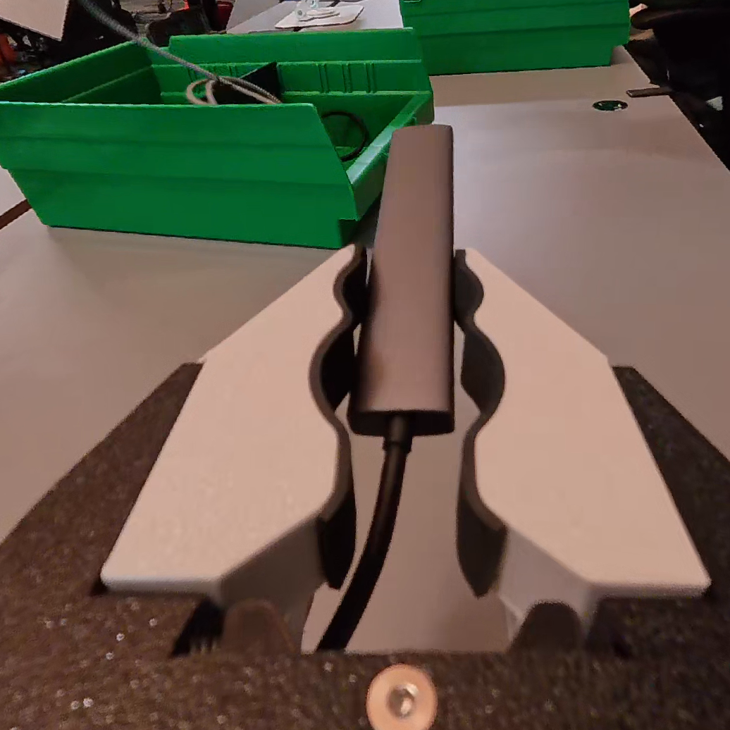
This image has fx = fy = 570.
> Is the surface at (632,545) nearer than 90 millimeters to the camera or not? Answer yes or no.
Yes.
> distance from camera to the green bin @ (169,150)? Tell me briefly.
Roughly 368 millimeters.
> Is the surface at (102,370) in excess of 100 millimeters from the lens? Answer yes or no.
Yes.
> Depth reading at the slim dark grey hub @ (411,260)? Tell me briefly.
Somewhere near 137 millimeters.
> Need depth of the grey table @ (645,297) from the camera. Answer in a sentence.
I'd estimate 308 millimeters.
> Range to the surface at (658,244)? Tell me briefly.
Close to 348 millimeters.
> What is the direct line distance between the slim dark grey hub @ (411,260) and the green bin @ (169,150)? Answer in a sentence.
It's about 293 millimeters.
